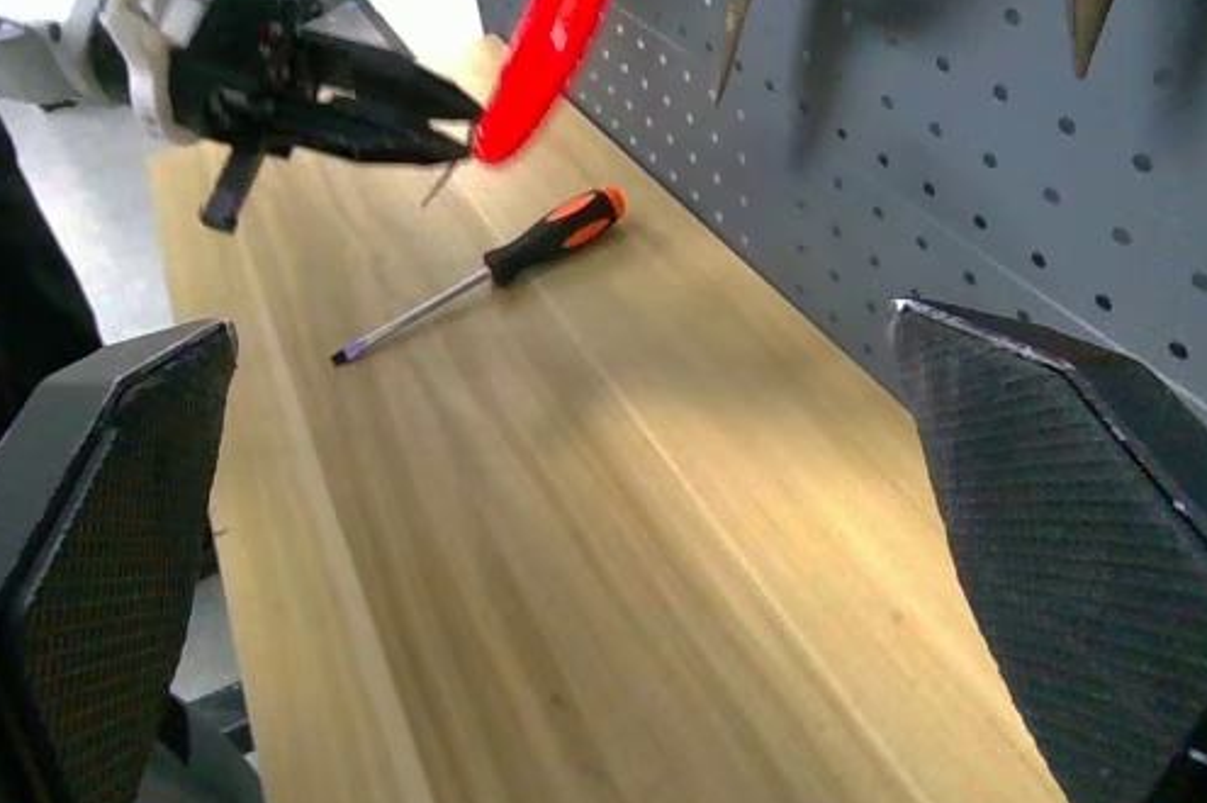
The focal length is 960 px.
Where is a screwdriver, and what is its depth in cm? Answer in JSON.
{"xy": [592, 212], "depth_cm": 52.5}
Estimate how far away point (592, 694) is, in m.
0.337
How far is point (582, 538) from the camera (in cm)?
38.8
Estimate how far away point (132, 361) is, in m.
0.084
